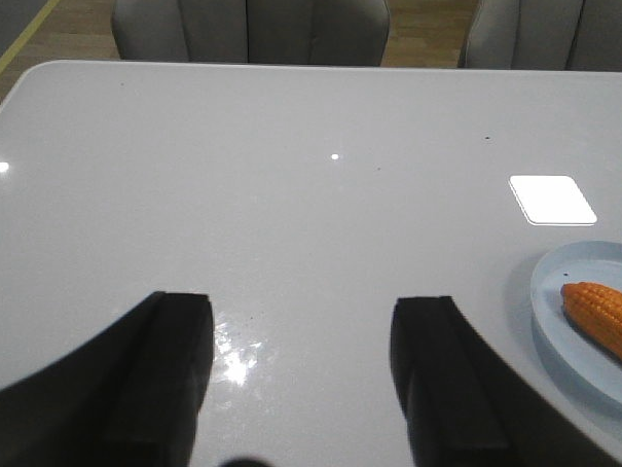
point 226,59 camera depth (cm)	99
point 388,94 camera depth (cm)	73
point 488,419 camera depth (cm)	8
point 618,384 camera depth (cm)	42
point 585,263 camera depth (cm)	51
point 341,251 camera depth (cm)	51
